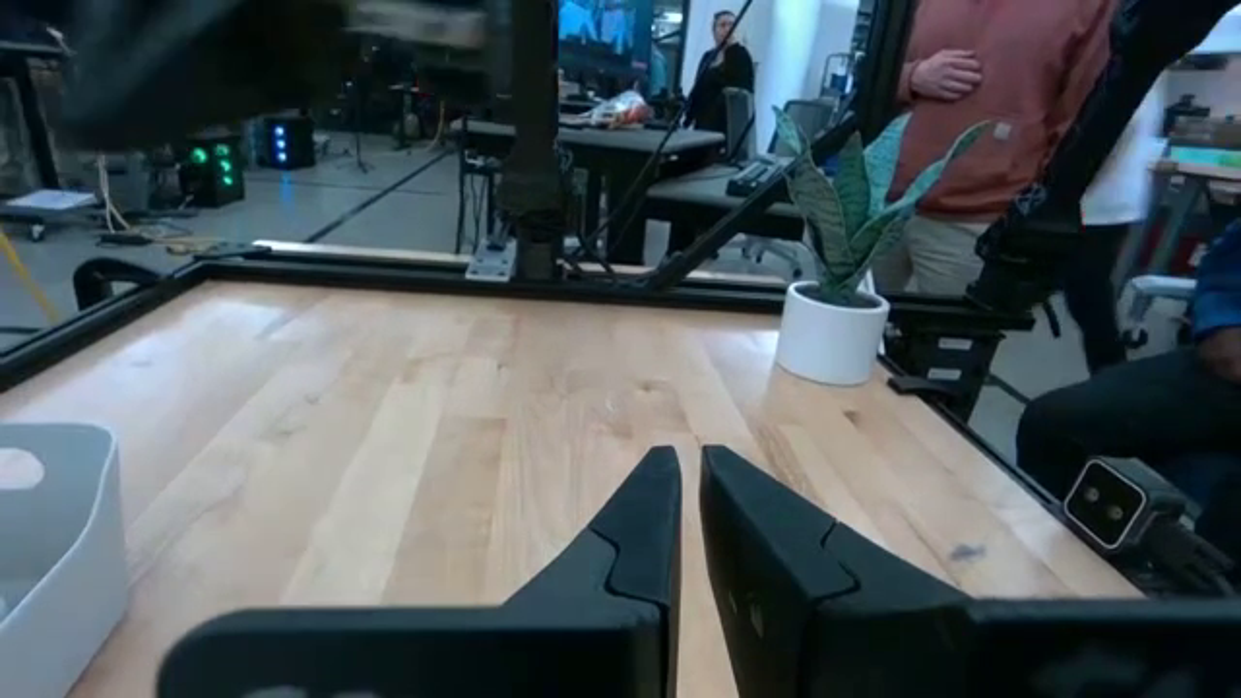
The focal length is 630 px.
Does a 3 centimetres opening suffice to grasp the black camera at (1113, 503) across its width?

No.

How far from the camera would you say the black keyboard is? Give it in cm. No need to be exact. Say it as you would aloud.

One hundred thirty-four centimetres.

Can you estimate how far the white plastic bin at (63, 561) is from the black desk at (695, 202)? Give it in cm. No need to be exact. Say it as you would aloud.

One hundred thirteen centimetres.

